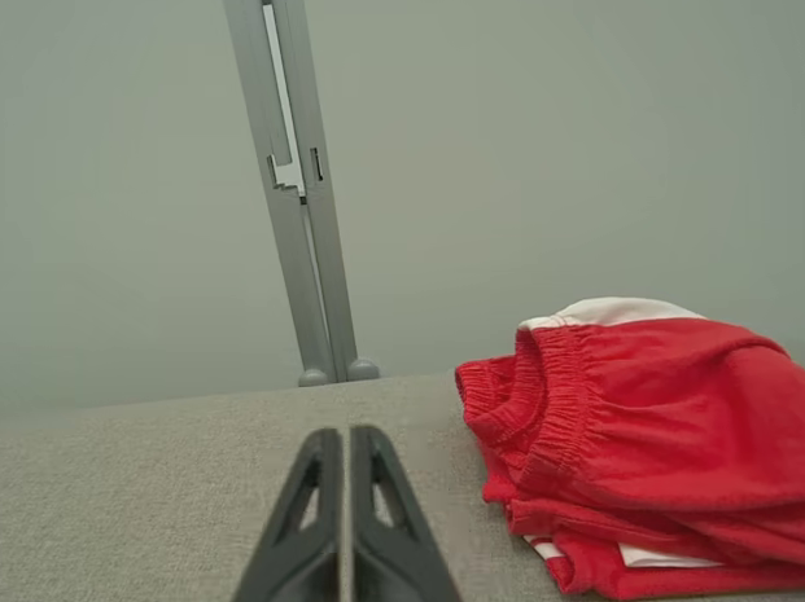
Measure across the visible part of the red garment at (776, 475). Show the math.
Physical size ≈ 10.8 cm
Endpoints: (772, 344), (780, 588)
Apparent size = sqrt((780 - 772)^2 + (588 - 344)^2) = 244 px
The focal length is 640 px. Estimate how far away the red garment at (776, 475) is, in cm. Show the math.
Depth = focal length * physical size / apparent size = 640 * 10.8 / 244 = 28.3 cm
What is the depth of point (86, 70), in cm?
63.4
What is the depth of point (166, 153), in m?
0.67
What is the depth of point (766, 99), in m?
0.61
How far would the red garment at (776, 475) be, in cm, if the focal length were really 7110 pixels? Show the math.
Depth = focal length * physical size / apparent size = 7110 * 10.8 / 244 = 314.7 cm
